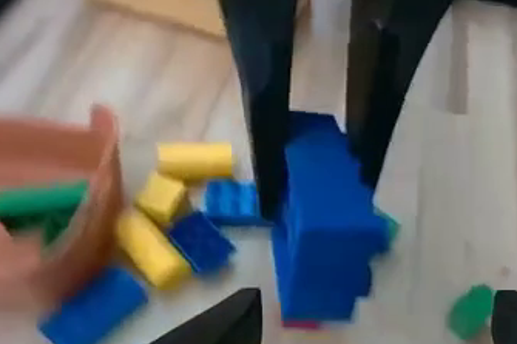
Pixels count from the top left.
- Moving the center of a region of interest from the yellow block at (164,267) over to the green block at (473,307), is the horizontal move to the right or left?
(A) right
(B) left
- A
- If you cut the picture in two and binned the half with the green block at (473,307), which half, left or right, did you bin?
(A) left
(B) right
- B
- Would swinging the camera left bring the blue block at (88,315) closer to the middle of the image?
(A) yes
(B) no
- A
